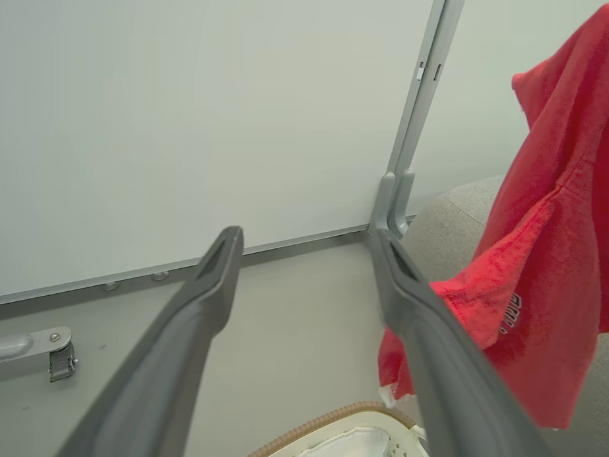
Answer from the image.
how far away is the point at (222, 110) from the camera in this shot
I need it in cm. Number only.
51.8
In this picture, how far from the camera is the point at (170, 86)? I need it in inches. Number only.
18.2
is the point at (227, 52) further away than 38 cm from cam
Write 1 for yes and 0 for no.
1
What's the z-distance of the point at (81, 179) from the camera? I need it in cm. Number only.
47.5
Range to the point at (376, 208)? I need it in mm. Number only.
825
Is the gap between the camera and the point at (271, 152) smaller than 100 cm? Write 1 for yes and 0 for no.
1
